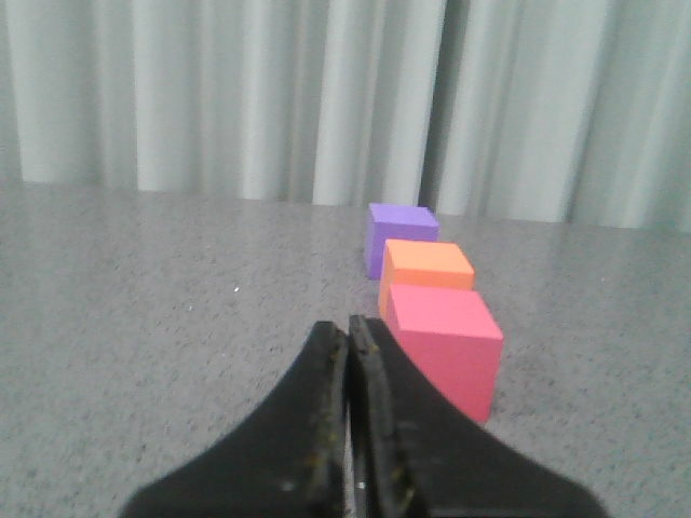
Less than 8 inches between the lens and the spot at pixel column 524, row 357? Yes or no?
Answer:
No.
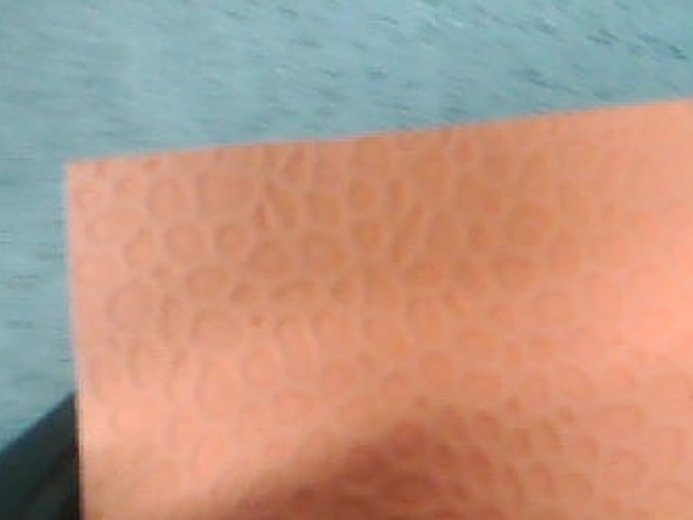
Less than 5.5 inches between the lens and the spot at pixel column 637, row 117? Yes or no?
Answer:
Yes.
